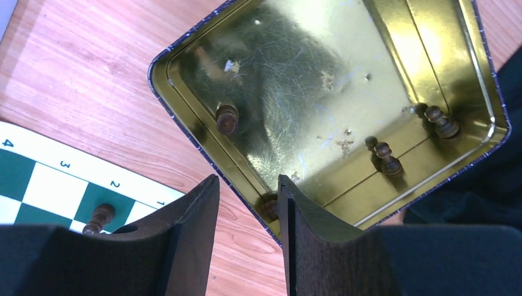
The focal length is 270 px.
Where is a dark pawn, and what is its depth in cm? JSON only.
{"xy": [446, 126], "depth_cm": 20.4}
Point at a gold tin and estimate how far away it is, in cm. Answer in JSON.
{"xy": [327, 69], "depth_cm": 19.6}
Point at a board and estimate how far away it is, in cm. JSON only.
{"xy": [58, 181], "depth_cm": 19.8}
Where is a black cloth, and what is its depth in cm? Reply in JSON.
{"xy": [479, 198], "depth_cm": 21.2}
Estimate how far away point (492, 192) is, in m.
0.216
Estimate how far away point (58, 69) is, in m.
0.175
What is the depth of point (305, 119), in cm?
20.6
